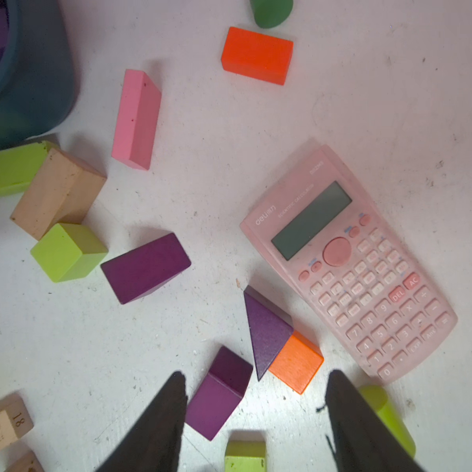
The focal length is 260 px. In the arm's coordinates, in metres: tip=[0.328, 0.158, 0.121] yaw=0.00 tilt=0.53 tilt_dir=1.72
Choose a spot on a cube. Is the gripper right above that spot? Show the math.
Cube: pixel (65, 187)
Spot straight below the gripper: (267, 323)
Offset right in the picture ≈ -0.146 m
Offset up in the picture ≈ 0.087 m
Picture right, in the arm's axes = (cos(yaw), sin(yaw)) = (cos(0.00), sin(0.00)) = (1.000, 0.000)
Picture up, in the arm's axes = (-sin(yaw), cos(yaw)) = (0.000, 1.000)
Move = offset right × picture right + offset up × picture up = -0.146 × (1.000, 0.000) + 0.087 × (0.000, 1.000) = (-0.146, 0.087) m
Goal = tip + move = (0.328, 0.158) + (-0.146, 0.087) = (0.182, 0.245) m
Length of the move = √((-0.146)² + 0.087²) = 0.170 m
Lined up (within 0.02 m)? 0.170 ≥ 0.02, so no
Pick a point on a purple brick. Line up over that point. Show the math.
Purple brick: pixel (151, 264)
Spot straight below the gripper: (267, 323)
Offset right in the picture ≈ -0.085 m
Offset up in the picture ≈ 0.036 m
Picture right, in the arm's axes = (cos(yaw), sin(yaw)) = (cos(0.00), sin(0.00)) = (1.000, 0.000)
Picture up, in the arm's axes = (-sin(yaw), cos(yaw)) = (0.000, 1.000)
Move = offset right × picture right + offset up × picture up = -0.085 × (1.000, 0.000) + 0.036 × (0.000, 1.000) = (-0.085, 0.036) m
Goal = tip + move = (0.328, 0.158) + (-0.085, 0.036) = (0.243, 0.194) m
Length of the move = √((-0.085)² + 0.036²) = 0.092 m
Lined up before moving (within 0.02 m)? 0.092 ≥ 0.02, so no
